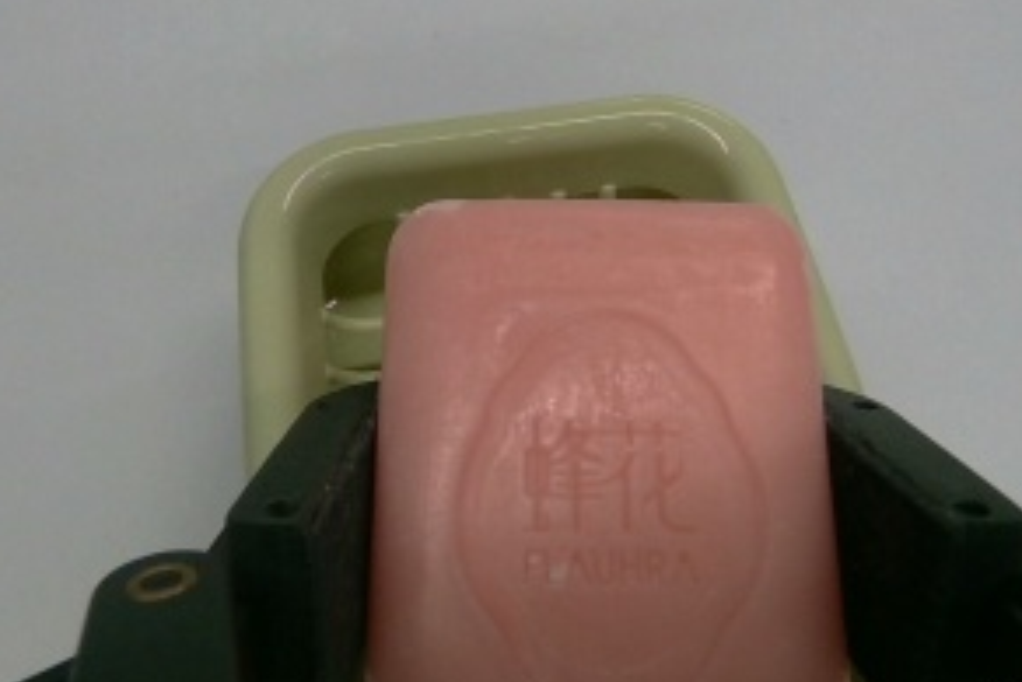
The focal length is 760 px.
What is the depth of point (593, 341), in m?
0.08
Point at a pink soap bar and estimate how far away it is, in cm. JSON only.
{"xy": [607, 659], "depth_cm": 7.3}
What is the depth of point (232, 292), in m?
0.14
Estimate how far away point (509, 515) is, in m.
0.08
